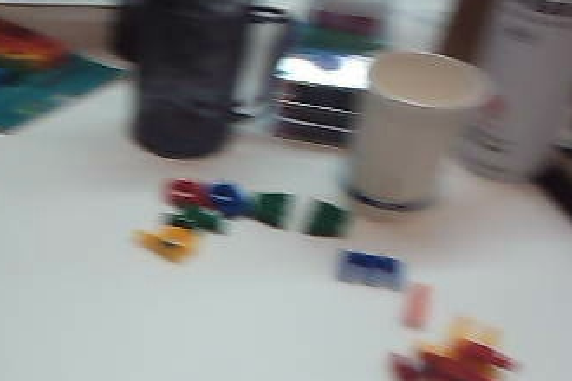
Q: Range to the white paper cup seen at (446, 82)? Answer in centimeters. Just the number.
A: 46.8
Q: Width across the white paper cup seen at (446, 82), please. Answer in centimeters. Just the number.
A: 5.3
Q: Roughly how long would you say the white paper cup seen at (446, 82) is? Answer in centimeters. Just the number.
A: 9.7
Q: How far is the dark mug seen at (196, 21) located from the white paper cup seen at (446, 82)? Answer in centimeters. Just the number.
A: 15.2
